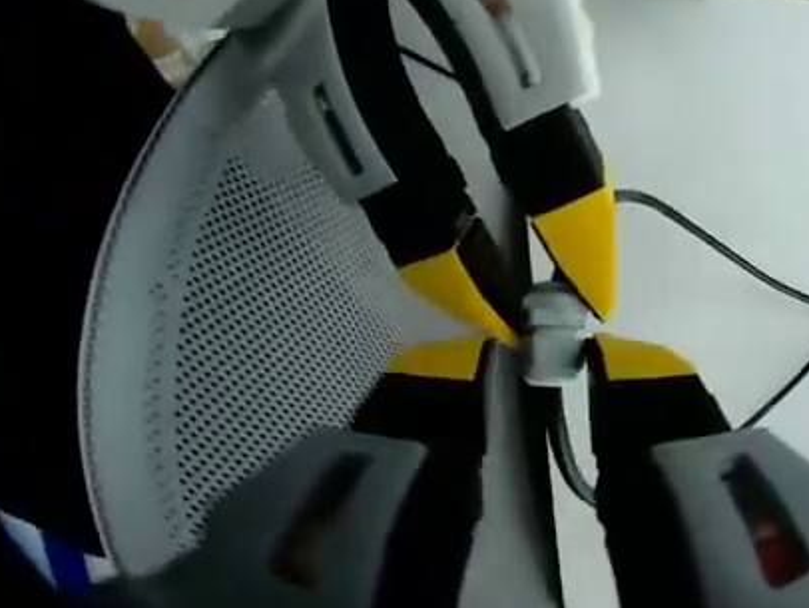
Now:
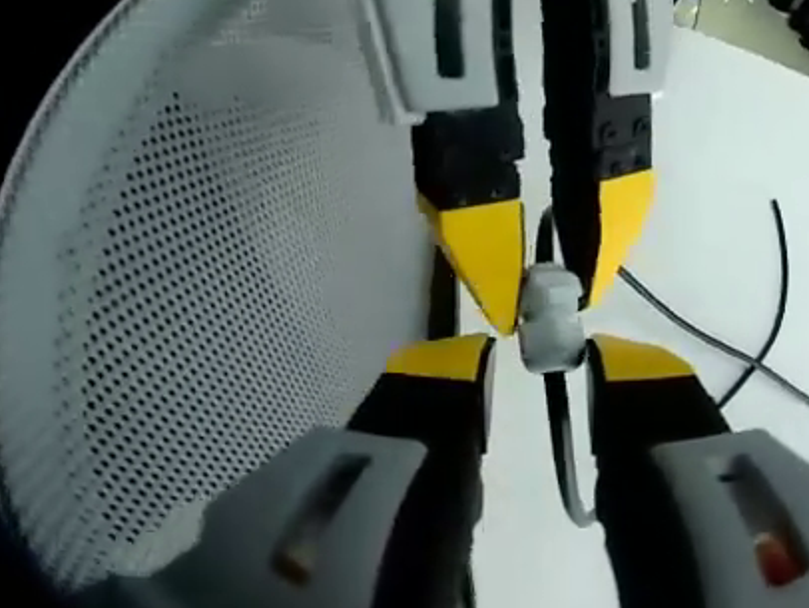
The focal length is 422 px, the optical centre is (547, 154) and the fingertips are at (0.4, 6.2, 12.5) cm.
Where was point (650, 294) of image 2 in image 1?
[725, 255]
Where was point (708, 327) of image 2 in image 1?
[792, 281]
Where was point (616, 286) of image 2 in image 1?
[690, 252]
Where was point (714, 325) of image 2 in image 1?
[797, 278]
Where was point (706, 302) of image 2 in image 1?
[784, 255]
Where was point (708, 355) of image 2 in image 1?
[794, 312]
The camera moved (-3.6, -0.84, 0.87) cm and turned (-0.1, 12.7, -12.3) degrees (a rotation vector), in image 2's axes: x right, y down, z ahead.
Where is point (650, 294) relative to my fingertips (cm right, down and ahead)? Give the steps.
Match in image 1: (725, 255)
Lens distortion: too large to triangulate
Estimated depth ≈ 32.8 cm
Right of the camera ≈ 8.6 cm
Down from the camera ≈ 11.6 cm
Offset = (right, down, depth) - fingertips = (8.6, 11.6, 32.8) - (0.4, 6.2, 12.5) = (8.2, 5.4, 20.3) cm
If I closed now, would that point be between the fingertips? no
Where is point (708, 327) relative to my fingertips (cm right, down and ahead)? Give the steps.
Match in image 1: (792, 281)
Lens distortion: too large to triangulate
Estimated depth ≈ 32.5 cm
Right of the camera ≈ 14.0 cm
Down from the camera ≈ 15.1 cm
Offset = (right, down, depth) - fingertips = (14.0, 15.1, 32.5) - (0.4, 6.2, 12.5) = (13.6, 8.9, 20.0) cm
If I closed now, would that point be between the fingertips? no
